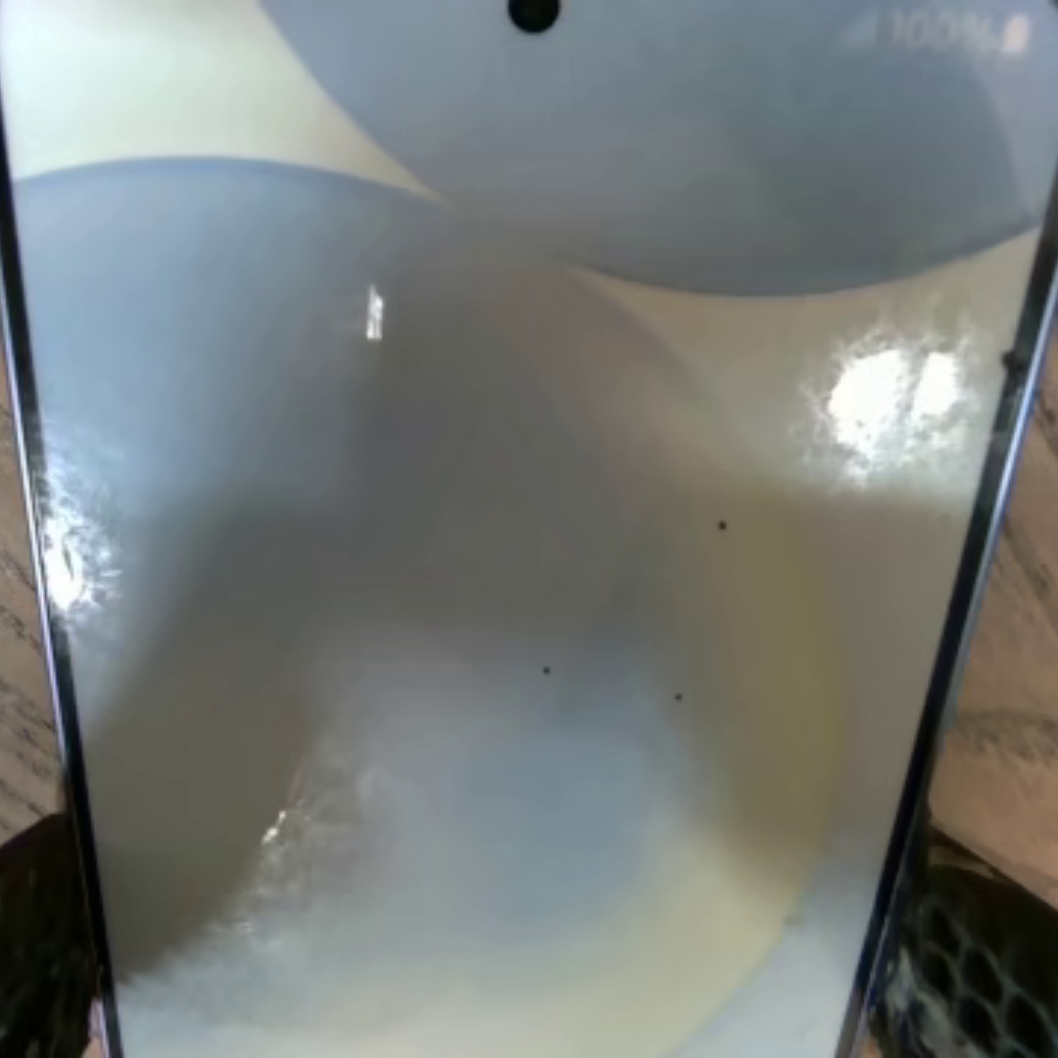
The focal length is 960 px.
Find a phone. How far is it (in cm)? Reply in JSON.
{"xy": [530, 298], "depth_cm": 7.5}
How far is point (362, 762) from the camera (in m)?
0.09
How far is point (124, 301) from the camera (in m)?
0.08
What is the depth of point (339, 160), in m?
0.07
